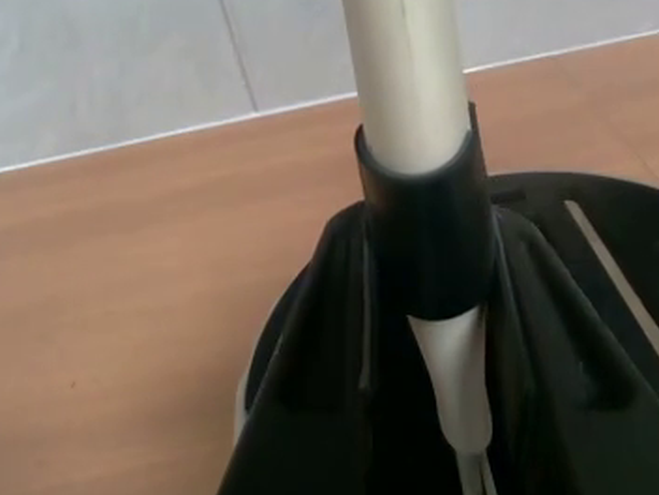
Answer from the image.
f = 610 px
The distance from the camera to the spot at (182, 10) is 0.56m.
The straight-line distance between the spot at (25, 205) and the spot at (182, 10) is 0.23m.
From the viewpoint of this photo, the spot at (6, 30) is 0.57m away.
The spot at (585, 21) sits 0.60m from the camera.
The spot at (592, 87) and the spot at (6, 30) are 0.55m apart.
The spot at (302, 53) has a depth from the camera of 0.60m.
